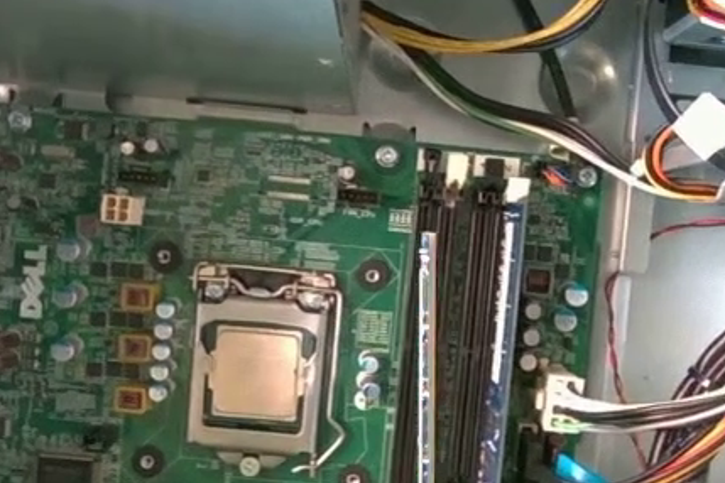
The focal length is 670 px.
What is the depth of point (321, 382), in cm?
24.3
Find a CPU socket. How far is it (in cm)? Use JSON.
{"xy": [266, 331], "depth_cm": 23.9}
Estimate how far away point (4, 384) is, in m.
0.24
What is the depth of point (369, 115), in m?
0.25
